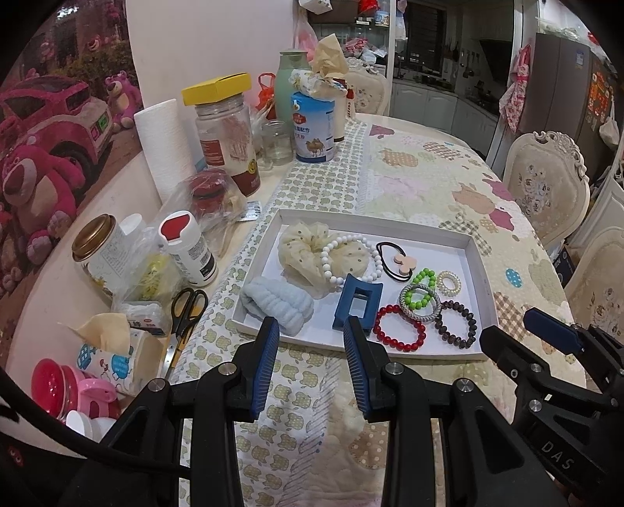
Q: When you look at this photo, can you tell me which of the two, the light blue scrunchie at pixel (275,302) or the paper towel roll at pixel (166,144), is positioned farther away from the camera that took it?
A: paper towel roll
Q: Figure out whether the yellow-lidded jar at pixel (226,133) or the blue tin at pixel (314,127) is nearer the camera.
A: yellow-lidded jar
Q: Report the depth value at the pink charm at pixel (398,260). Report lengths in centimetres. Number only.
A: 34.1
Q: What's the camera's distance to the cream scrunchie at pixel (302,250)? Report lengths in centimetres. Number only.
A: 31.5
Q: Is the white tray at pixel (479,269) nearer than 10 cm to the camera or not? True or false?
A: False.
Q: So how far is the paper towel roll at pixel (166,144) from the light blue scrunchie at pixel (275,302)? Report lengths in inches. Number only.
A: 12.6
